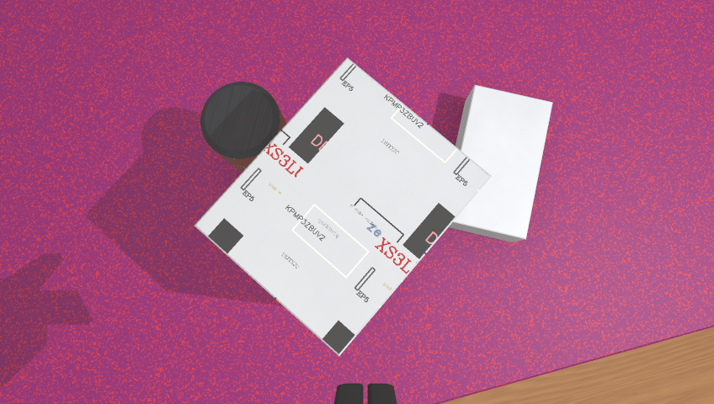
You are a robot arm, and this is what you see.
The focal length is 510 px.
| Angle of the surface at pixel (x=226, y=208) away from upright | 90° |
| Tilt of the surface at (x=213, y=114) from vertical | 90° |
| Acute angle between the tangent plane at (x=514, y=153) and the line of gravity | 90° |
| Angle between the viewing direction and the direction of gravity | 8° |
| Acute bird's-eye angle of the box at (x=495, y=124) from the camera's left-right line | 76° |
